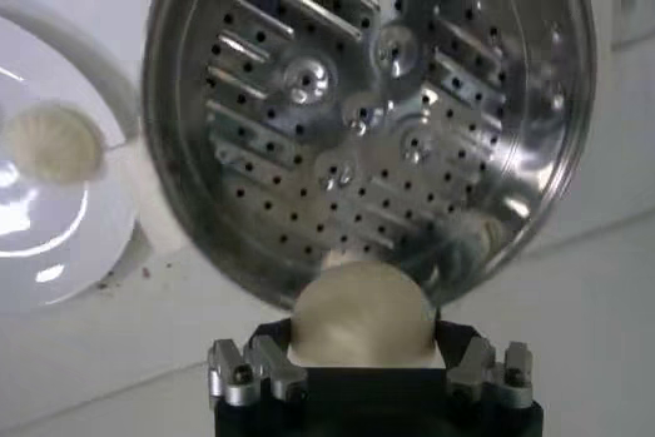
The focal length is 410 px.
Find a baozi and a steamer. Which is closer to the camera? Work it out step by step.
Baozi: pixel (358, 316), depth ≈ 21.8 cm
Steamer: pixel (366, 125), depth ≈ 33.5 cm
Depths: 21.8 < 33.5
Answer: baozi
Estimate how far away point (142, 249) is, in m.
0.492
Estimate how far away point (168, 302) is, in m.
0.523
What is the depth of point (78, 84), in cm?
39.7
